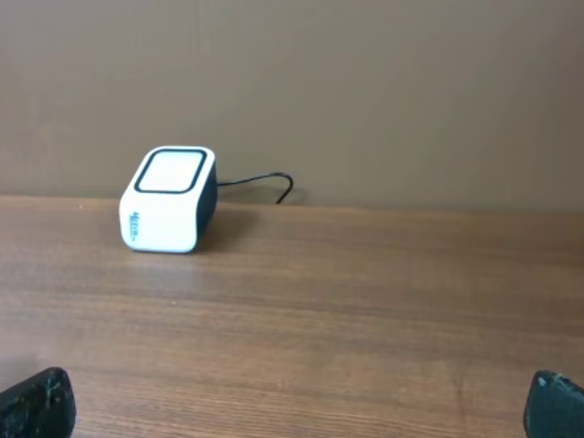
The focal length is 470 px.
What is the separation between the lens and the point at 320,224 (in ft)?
1.91

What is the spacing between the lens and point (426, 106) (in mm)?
561

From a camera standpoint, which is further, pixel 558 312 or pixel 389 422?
pixel 558 312

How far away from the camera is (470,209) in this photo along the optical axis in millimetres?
604

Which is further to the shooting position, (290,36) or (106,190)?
(106,190)

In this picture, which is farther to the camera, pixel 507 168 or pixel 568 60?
pixel 507 168

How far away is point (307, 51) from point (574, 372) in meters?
0.42

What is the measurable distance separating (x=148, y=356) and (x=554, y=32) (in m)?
0.52

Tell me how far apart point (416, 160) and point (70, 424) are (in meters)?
0.55

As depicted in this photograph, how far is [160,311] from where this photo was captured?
0.43 meters

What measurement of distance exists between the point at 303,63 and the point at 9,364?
1.409 feet

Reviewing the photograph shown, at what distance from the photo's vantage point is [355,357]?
366 millimetres

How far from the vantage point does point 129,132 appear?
25.28 inches

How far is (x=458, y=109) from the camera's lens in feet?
1.83

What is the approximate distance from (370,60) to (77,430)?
46.7 centimetres

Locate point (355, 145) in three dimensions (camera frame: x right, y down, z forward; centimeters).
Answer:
(8.2, -9.3, 59.8)

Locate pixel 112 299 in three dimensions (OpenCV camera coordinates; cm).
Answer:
(-17.0, 7.6, 44.9)

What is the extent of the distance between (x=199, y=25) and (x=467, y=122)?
34.3cm

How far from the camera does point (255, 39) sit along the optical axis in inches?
22.11

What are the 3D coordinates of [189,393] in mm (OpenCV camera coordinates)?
(-74, 126, 339)

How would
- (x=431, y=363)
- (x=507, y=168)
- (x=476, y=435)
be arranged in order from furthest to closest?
(x=507, y=168) > (x=431, y=363) > (x=476, y=435)

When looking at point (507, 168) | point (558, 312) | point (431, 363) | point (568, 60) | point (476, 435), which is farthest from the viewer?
point (507, 168)

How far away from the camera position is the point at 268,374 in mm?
353
